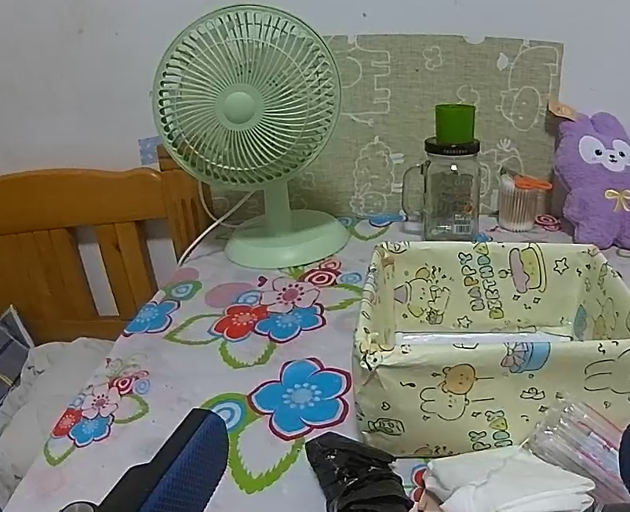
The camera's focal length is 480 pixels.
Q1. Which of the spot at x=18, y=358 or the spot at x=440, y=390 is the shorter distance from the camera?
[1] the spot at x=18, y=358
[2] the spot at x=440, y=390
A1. [2] the spot at x=440, y=390

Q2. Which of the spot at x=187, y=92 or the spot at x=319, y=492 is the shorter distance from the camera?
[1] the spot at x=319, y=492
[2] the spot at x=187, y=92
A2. [1] the spot at x=319, y=492

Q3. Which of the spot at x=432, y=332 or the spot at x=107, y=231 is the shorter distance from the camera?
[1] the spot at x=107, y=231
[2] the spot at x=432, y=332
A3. [2] the spot at x=432, y=332

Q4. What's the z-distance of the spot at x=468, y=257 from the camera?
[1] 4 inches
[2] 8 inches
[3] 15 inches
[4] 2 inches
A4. [3] 15 inches

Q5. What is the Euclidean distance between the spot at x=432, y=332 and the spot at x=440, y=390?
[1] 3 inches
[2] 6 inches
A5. [2] 6 inches

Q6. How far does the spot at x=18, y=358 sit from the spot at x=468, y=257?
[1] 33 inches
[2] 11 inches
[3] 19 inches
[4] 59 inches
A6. [1] 33 inches

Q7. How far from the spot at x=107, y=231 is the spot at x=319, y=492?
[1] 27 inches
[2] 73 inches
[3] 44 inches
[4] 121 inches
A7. [1] 27 inches

